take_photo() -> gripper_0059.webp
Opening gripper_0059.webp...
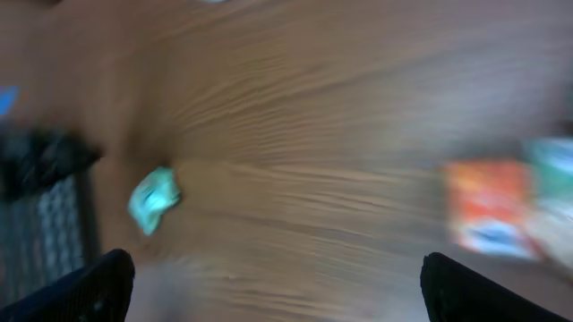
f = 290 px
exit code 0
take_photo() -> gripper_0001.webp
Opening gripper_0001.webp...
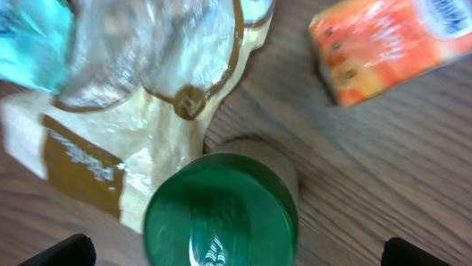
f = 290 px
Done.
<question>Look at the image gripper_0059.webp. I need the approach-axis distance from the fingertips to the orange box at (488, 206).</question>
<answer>around 12.8 centimeters</answer>
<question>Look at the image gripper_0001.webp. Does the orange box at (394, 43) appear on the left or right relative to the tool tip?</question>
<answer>right</answer>
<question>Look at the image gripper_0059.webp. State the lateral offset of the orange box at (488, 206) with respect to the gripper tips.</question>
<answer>right 16.6 centimeters</answer>
